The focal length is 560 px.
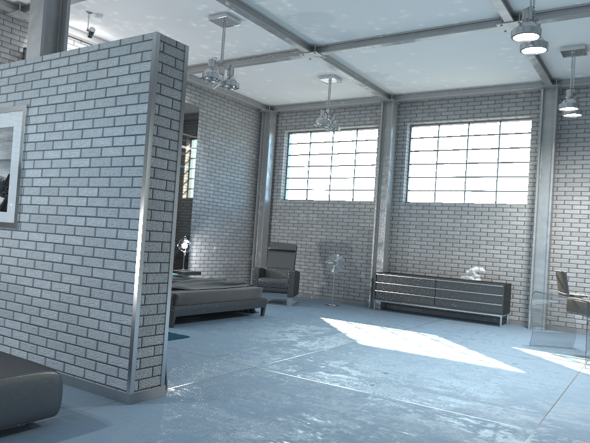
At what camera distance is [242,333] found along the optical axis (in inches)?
264

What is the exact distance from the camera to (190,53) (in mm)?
8916

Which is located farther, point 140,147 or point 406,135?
point 406,135

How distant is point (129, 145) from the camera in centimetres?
387

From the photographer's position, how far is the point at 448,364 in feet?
18.7

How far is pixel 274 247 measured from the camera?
1065cm

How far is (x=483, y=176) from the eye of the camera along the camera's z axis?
32.6 feet

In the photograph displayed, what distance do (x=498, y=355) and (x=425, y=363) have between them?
122cm

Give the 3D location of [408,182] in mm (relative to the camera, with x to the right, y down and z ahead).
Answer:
(2150, -739, 10658)

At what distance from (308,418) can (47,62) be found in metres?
3.38

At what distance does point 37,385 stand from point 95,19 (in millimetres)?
6066

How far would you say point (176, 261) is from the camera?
1004cm

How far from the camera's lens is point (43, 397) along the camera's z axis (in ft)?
10.3

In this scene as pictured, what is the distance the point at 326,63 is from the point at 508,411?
5.94 m

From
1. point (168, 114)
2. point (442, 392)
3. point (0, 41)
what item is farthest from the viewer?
point (0, 41)

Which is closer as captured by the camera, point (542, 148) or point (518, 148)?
point (542, 148)

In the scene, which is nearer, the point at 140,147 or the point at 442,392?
the point at 140,147

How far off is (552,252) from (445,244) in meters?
1.76

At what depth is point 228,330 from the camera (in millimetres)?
6867

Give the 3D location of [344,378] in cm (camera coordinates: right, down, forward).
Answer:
(42, 135, 482)

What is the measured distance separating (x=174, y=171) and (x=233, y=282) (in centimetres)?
446

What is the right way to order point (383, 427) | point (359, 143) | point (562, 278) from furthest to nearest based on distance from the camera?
point (359, 143), point (562, 278), point (383, 427)

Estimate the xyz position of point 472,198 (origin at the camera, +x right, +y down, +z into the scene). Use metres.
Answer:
(3.17, -0.41, 10.02)
